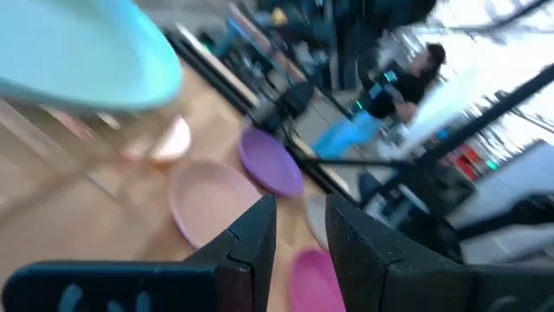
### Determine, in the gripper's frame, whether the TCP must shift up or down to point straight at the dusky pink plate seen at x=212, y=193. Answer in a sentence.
In the tool frame, the vertical direction toward the dusky pink plate seen at x=212, y=193 is down.

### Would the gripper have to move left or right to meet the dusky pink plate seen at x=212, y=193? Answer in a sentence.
In the photo, the dusky pink plate seen at x=212, y=193 is found to the left of the gripper.

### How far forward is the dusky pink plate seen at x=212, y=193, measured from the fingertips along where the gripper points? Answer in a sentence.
For the fingertips to be even with the dusky pink plate seen at x=212, y=193, the arm must advance 0.345 metres.

